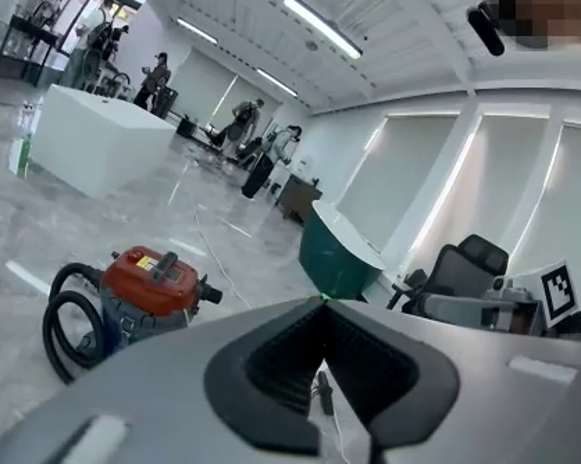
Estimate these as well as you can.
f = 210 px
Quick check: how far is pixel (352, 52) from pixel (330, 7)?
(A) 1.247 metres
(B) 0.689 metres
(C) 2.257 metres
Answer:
(B)
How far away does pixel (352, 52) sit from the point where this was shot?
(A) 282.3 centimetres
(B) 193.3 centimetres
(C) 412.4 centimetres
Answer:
(B)
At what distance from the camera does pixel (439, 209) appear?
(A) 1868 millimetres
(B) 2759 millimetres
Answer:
(A)
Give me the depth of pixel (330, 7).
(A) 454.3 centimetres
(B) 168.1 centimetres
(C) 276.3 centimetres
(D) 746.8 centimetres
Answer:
(B)
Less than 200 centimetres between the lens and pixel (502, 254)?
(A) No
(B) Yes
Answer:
(B)
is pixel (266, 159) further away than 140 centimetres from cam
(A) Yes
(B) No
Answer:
(A)
